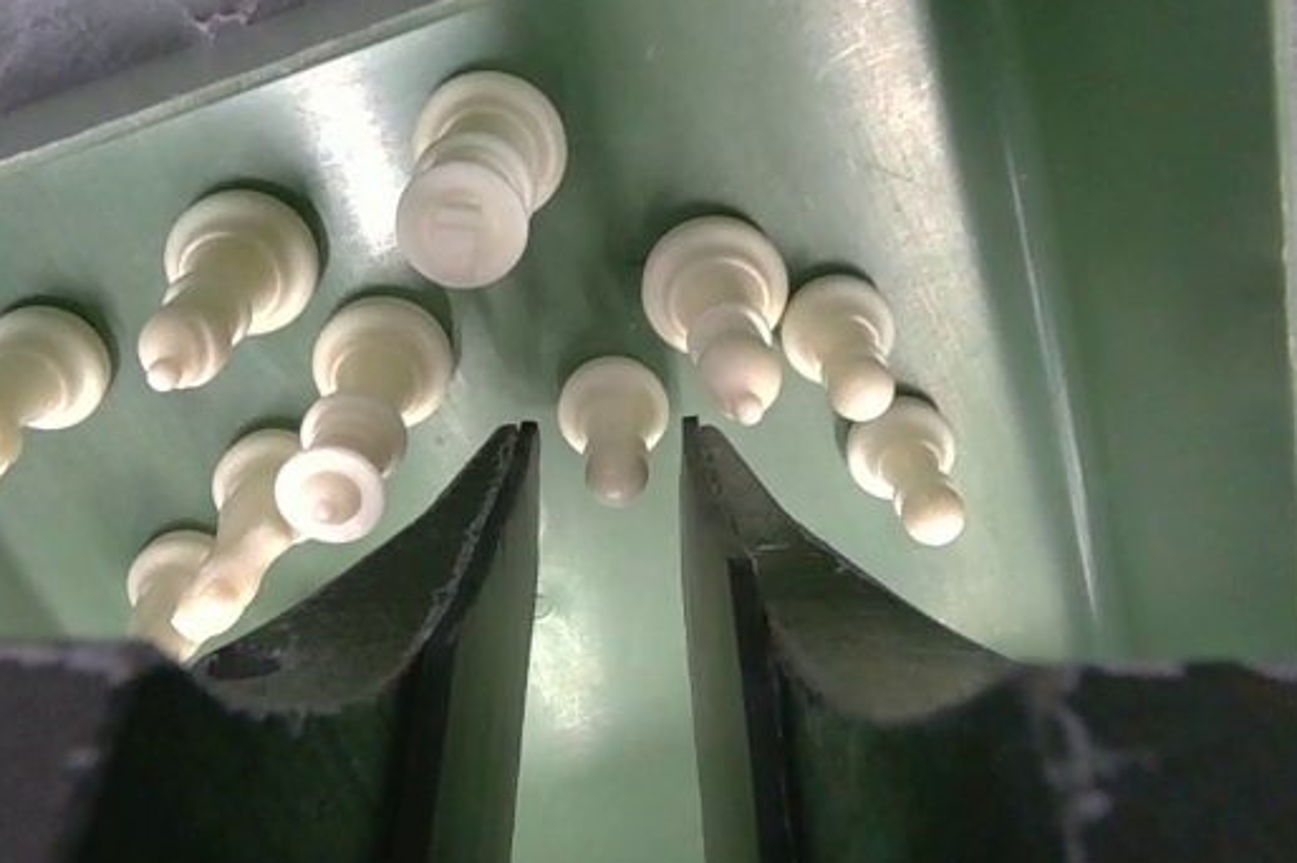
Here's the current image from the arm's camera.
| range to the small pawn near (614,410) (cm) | 15.2 |
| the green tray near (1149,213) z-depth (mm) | 115 |
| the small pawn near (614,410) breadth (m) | 0.015 |
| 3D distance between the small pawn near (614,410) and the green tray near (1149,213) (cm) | 7.2 |
